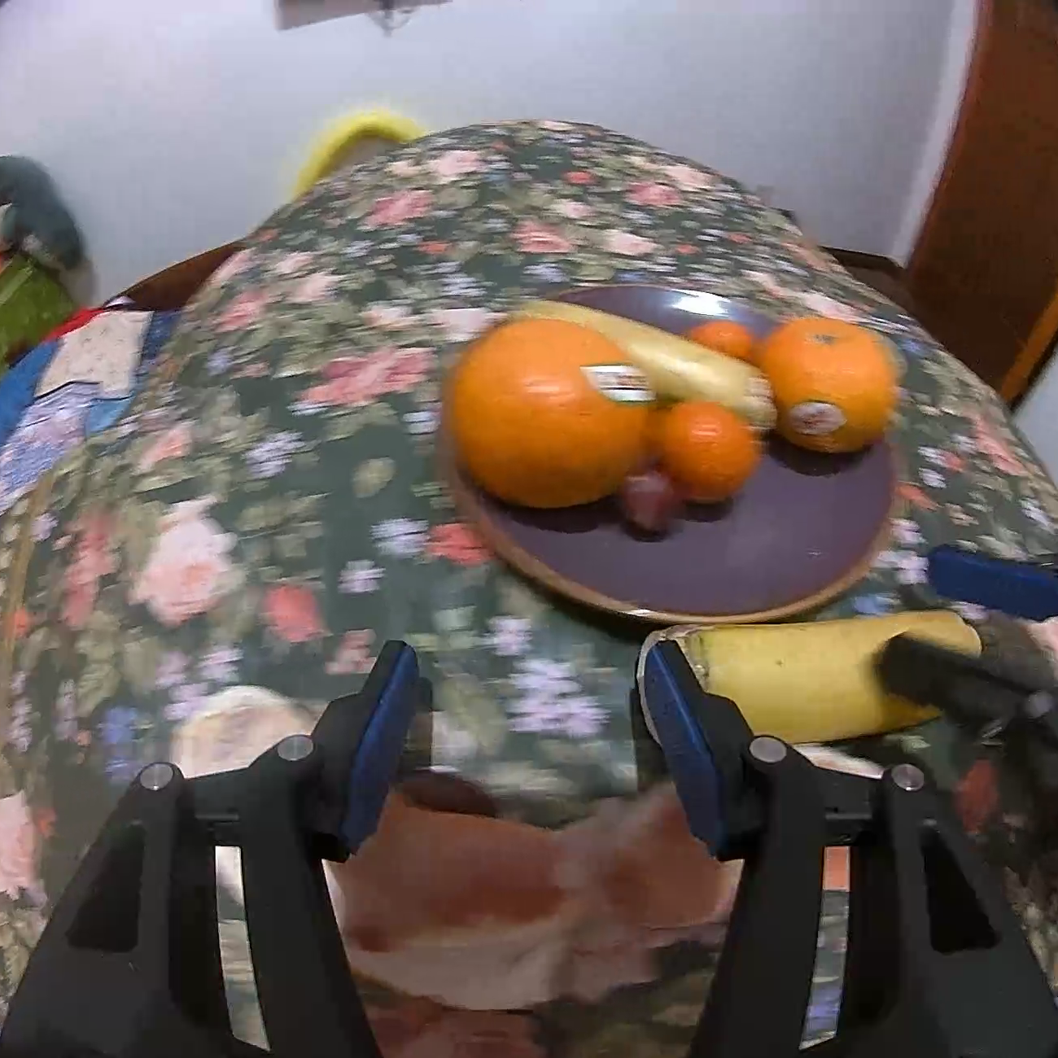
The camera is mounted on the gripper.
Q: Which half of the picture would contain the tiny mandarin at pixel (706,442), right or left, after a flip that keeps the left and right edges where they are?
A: Right.
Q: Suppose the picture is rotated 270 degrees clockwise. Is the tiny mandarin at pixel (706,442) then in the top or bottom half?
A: Top.
